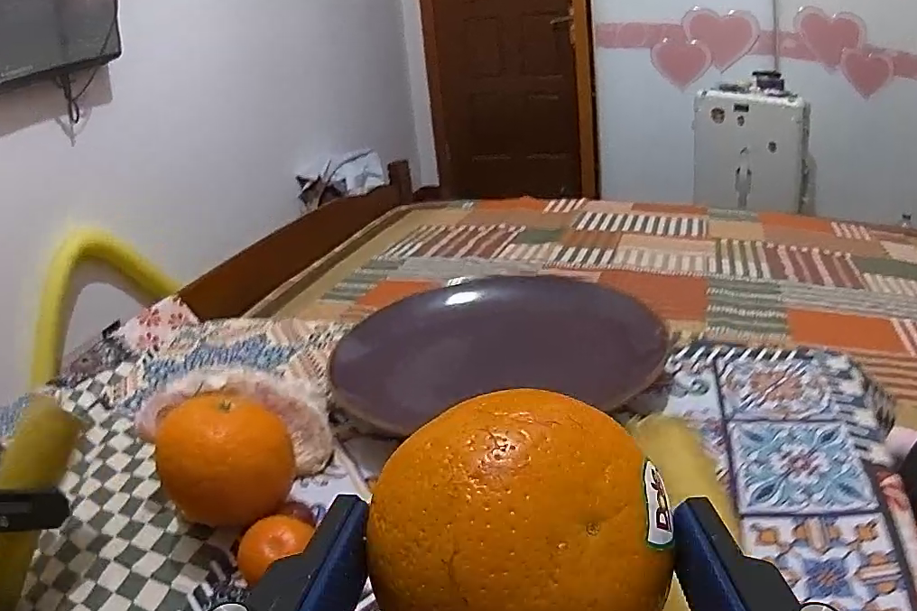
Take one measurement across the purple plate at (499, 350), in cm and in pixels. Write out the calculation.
Real span ≈ 19.6 cm
Opposite edges: (328, 371), (668, 329)
Span in pixels = √((668 − 328)² + (371 − 329)²) = 343 px
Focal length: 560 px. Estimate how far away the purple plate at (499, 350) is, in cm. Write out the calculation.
Distance = focal length × real span ÷ span in pixels = 560 × 19.6 ÷ 343 = 32.0 cm
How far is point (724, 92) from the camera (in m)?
1.521
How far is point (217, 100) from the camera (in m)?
1.440
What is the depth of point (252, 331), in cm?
43.1
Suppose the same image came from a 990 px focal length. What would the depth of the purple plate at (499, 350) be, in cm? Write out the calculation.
Distance = focal length × real span ÷ span in pixels = 990 × 19.6 ÷ 343 = 56.6 cm
